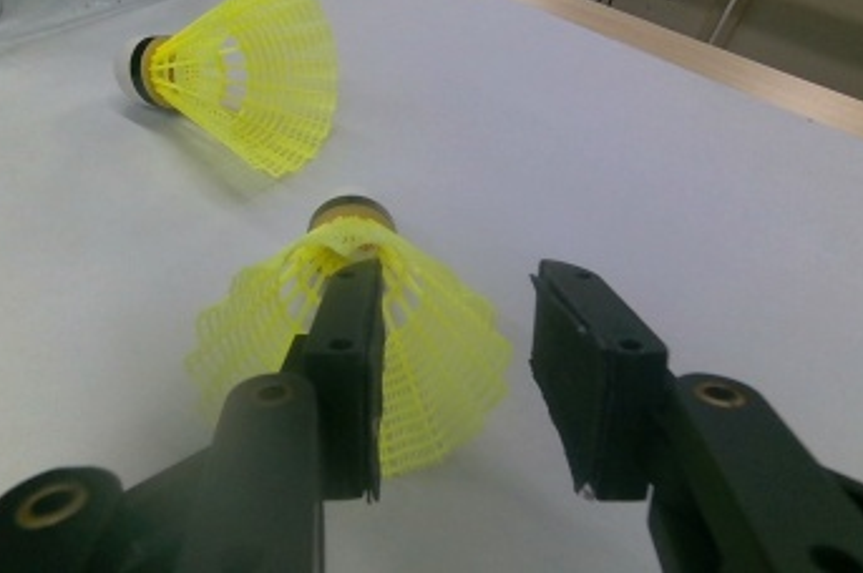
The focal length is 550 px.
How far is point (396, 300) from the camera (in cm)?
14.2
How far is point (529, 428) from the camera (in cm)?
14.5
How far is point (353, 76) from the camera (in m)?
0.252
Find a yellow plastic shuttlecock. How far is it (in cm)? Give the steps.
Location: (265, 89)
Edge pixels: (204, 17), (286, 172)
Span in the image = sqrt((286 - 204)**2 + (172 - 17)**2) = 175 px
Physical span ~ 5.8 cm
Depth = focal length * physical span / span in the image = 550 * 5.8 / 175 = 18.2 cm
